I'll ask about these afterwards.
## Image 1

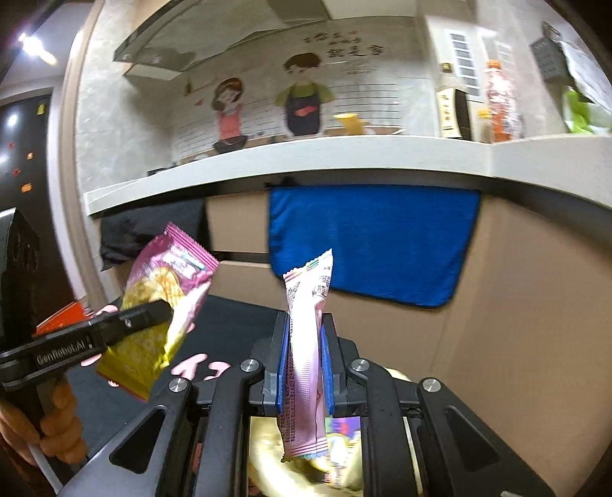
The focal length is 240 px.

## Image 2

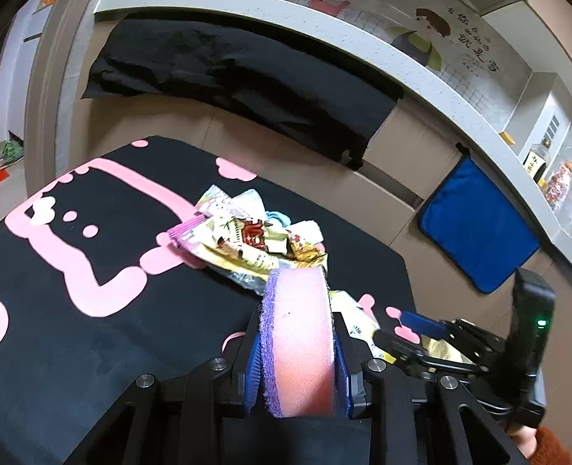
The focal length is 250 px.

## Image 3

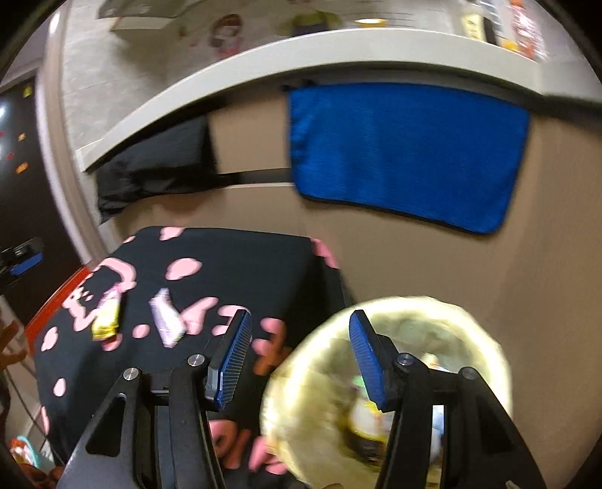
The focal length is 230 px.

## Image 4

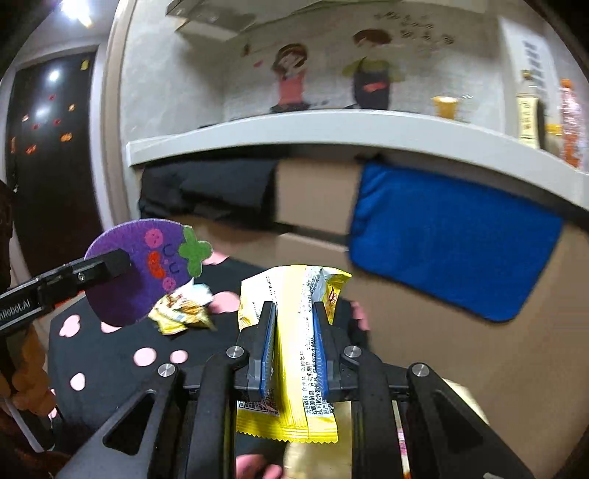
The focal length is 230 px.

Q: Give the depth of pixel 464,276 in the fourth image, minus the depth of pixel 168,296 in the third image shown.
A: -4.6 centimetres
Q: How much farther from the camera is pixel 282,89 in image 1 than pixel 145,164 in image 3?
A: 41.6 centimetres
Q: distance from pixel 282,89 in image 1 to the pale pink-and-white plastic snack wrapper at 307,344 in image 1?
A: 107.2 centimetres
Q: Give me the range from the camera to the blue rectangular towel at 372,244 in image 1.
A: 39.2 centimetres
